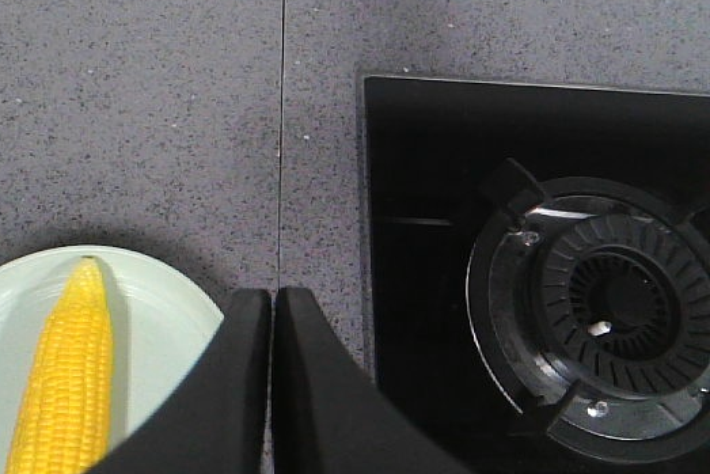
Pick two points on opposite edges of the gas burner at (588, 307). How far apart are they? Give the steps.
Physical size ≈ 17.4 cm
Edge pixels: (588, 178), (588, 455)
Size in pixels = 455 − 178 = 277 px
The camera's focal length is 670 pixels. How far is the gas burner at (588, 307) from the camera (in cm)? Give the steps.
Distance from the camera = focal length × physical size / size in pixels = 670 × 17.4 / 277 = 42.1 cm
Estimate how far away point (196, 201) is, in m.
0.44
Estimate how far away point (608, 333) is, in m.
0.40
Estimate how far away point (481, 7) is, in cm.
52.2
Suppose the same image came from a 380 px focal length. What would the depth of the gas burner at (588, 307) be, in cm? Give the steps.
Distance from the camera = focal length × physical size / size in pixels = 380 × 17.4 / 277 = 23.9 cm
